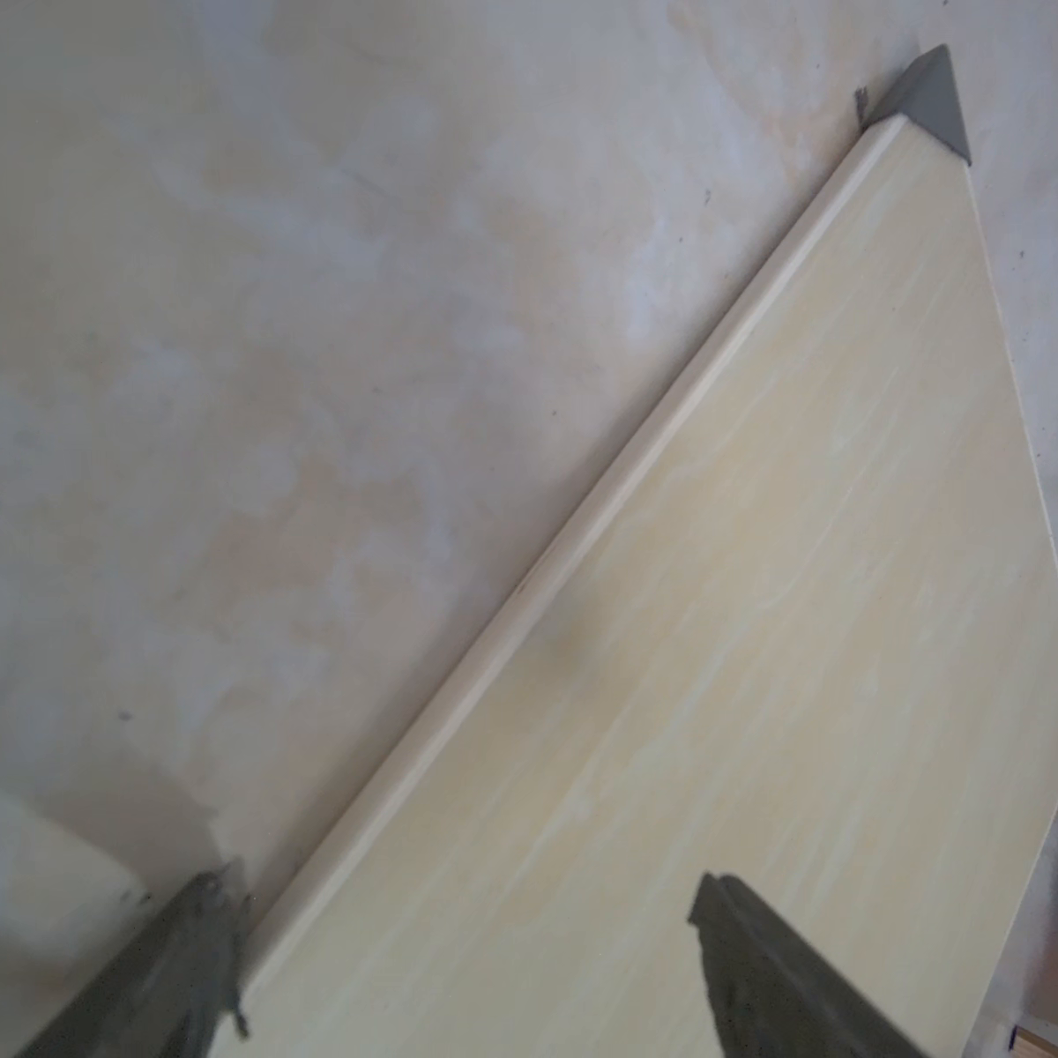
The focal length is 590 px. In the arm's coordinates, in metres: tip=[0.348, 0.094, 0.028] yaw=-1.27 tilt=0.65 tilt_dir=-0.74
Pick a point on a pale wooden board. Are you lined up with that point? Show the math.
Pale wooden board: pixel (779, 699)
Going straight down, the gripper lands at: (415, 856)
Error right in the image ~ 0.110 m
Error up in the image ~ 0.005 m
Image right, in the arm's axes = (cos(yaw), sin(yaw)) = (cos(-1.27), sin(-1.27)) = (0.296, -0.955)
Image up, in the arm's axes = (-sin(yaw), cos(yaw)) = (0.955, 0.296)
Move = error right * image right + error up * image up = 0.110 * (0.296, -0.955) + 0.005 * (0.955, 0.296) = (0.037, -0.104) m
Target = tip + move = (0.348, 0.094) + (0.037, -0.104) = (0.385, -0.010) m
Distance to move = sqrt(0.037**2 + (-0.104)**2) = 0.110 m
Lined up (within 0.02 m)? 0.110 >= 0.02, so no
